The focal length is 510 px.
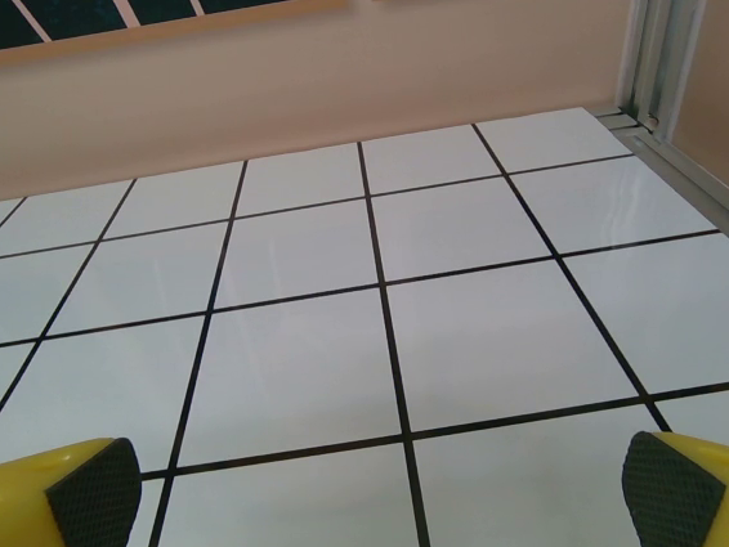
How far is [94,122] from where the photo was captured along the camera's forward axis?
449mm

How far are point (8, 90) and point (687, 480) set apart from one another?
20.93 inches

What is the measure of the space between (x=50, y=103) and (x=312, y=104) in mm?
224

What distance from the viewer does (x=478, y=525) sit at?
17.9cm

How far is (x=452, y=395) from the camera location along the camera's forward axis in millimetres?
224

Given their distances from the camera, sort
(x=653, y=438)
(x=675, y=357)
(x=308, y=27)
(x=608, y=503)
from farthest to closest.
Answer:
(x=308, y=27) > (x=675, y=357) > (x=608, y=503) > (x=653, y=438)

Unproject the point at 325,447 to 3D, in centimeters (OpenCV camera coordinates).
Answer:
(-1.6, 7.3, 21.3)

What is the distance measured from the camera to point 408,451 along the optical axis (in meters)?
0.206

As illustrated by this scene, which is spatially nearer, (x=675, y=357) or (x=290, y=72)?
(x=675, y=357)

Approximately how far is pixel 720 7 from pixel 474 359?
0.342 m

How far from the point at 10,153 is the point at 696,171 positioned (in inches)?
21.90

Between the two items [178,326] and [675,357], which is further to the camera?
[178,326]

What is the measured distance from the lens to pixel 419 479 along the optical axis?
196 millimetres

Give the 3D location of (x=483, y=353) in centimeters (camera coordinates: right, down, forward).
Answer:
(5.7, 3.8, 24.1)

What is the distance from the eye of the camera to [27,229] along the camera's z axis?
0.403 meters

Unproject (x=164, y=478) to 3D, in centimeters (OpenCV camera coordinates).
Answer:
(-8.3, 8.5, 21.1)

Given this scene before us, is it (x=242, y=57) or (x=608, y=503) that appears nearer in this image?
(x=608, y=503)

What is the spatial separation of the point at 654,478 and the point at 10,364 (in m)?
0.314

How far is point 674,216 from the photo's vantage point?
302mm

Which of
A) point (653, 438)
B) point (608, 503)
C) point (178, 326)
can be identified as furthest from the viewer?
point (178, 326)

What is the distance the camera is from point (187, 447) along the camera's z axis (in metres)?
0.222

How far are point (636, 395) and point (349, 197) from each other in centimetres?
23.1

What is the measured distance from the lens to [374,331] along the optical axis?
262 millimetres
